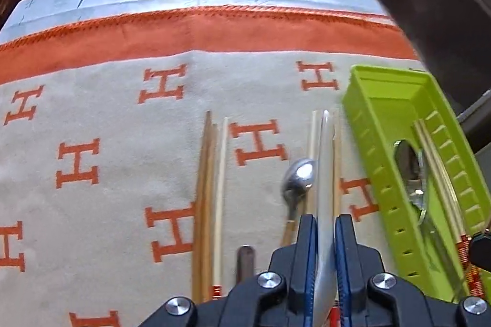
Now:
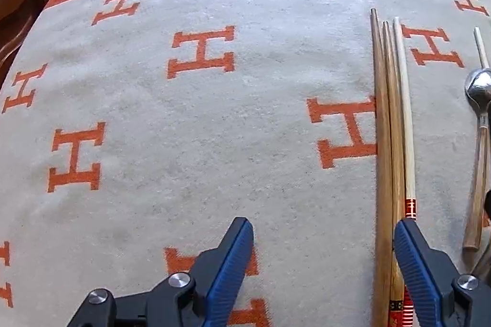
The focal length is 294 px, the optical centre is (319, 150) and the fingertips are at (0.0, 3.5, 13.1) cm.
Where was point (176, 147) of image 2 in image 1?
[67, 245]
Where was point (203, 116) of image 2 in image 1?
[80, 222]
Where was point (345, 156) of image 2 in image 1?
[169, 253]
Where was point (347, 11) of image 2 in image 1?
[186, 116]
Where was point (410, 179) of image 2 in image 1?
[216, 270]
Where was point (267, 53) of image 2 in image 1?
[120, 167]
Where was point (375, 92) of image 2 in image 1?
[195, 198]
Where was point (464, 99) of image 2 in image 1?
[278, 194]
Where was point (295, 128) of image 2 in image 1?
[136, 232]
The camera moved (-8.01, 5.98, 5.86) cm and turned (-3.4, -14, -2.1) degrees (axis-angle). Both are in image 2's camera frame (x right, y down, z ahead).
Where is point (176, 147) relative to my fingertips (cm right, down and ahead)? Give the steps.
Match in image 1: (67, 245)
Lens distortion: too large to triangulate
Estimated depth ~ 14.9 cm
Right of the camera ~ -7.9 cm
Down from the camera ~ -0.2 cm
From the fingertips = (right, down, depth) - fingertips = (-7.9, -0.2, 14.9) - (0.0, 3.5, 13.1) = (-7.9, -3.7, 1.8) cm
Would closing now pinch that exact spot? no
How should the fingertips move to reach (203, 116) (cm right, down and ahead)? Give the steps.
Match in image 1: (80, 222)
Lens distortion: too large to triangulate
Estimated depth ~ 16.0 cm
Right of the camera ~ -6.7 cm
Down from the camera ~ -2.0 cm
From the fingertips = (right, down, depth) - fingertips = (-6.7, -2.0, 16.0) - (0.0, 3.5, 13.1) = (-6.7, -5.5, 2.9) cm
Would closing now pinch that exact spot? no
